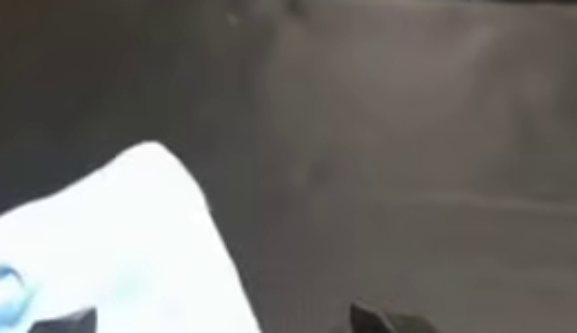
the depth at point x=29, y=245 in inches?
approximately 9.7 in
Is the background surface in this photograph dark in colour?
Yes, it is dark.
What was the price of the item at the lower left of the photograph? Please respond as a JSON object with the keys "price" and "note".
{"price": null, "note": "The price cannot be determined from the photograph."}
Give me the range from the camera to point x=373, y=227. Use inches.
approximately 10.4 in
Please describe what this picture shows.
The picture is a blurry view of a bright white item with a patch of light blue at the lower left, set against a dark greyish-brown surface, with small dark shapes along the bottom edge.
